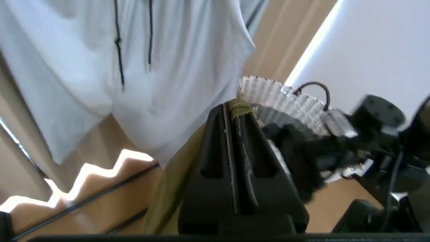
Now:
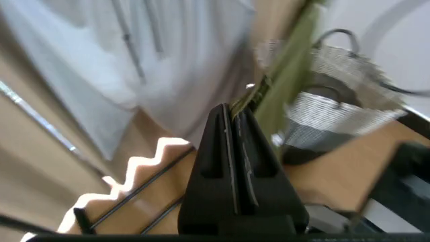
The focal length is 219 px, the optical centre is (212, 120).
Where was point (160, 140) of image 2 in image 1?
[123, 152]
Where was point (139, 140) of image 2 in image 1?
[99, 148]
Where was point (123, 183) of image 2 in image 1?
[67, 191]
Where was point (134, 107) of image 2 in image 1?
[104, 114]
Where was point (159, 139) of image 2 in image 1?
[123, 150]
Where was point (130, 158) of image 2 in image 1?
[84, 164]
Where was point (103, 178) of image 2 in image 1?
[46, 180]
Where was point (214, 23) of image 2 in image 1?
[212, 50]
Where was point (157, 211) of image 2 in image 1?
[100, 230]
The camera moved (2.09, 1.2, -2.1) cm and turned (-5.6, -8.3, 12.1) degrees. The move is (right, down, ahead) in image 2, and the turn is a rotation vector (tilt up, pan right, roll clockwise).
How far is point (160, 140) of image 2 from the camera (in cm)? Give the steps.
In image 1: (123, 152)
Lens distortion: small
Corrected for the turn = (123, 152) rotated by (5.6, 8.3, -12.1) degrees = (165, 143)
Shift in x = 165 − 160 = 5 px, too small to triangulate
Estimated depth ≈ 106.6 cm
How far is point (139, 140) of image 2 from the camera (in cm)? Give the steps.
In image 1: (99, 148)
Lens distortion: small
Corrected for the turn = (99, 148) rotated by (5.6, 8.3, -12.1) degrees = (143, 144)
Shift in x = 143 − 139 = 4 px, too small to triangulate
Estimated depth ≈ 90.1 cm
